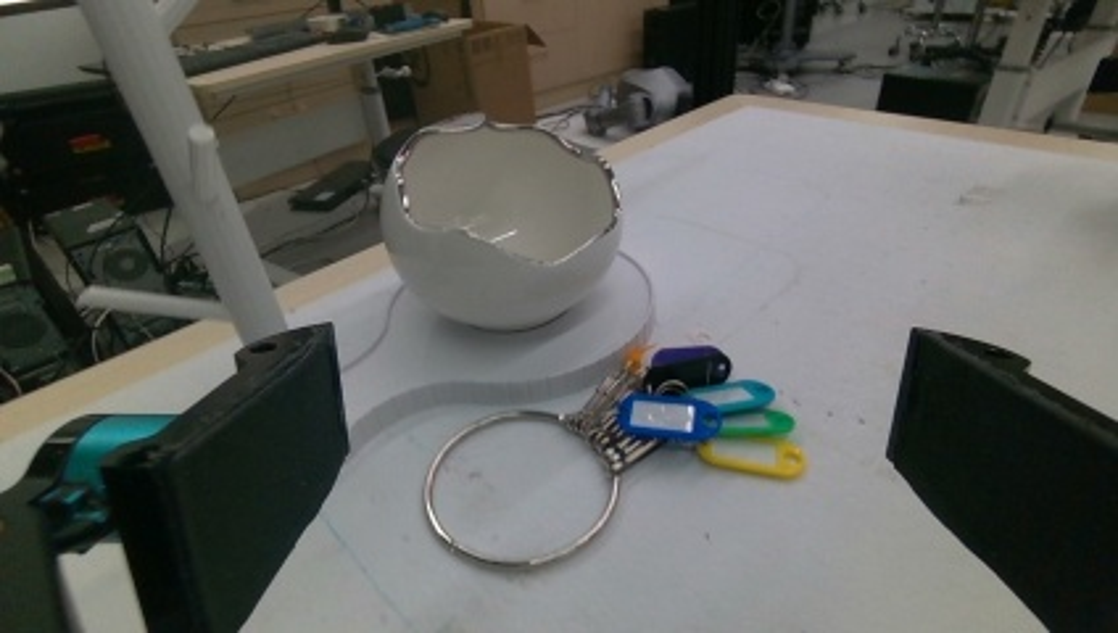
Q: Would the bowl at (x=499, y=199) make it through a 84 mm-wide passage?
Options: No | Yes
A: No
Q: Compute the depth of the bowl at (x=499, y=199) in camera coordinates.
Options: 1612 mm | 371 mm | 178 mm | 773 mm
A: 371 mm
